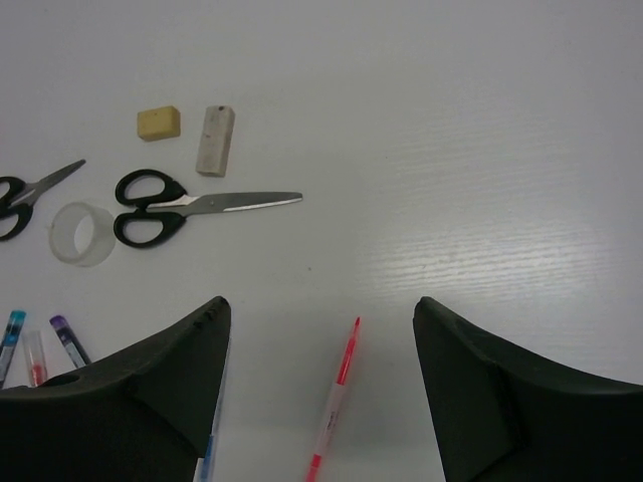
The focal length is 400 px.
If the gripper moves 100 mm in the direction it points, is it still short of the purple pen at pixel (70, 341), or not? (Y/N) N
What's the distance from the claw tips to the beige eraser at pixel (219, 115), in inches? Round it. 8 in in a straight line.
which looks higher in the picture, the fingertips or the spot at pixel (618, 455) The fingertips are higher in the picture.
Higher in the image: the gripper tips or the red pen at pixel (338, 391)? In the image, the gripper tips appear higher than the red pen at pixel (338, 391).
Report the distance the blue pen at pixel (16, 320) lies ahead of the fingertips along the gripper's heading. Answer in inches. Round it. Around 4 in to go.
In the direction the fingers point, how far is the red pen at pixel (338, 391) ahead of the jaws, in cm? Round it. 2 cm more.
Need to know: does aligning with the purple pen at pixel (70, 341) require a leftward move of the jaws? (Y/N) Y
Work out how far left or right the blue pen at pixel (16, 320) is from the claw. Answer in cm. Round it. 26 cm to the left or so.
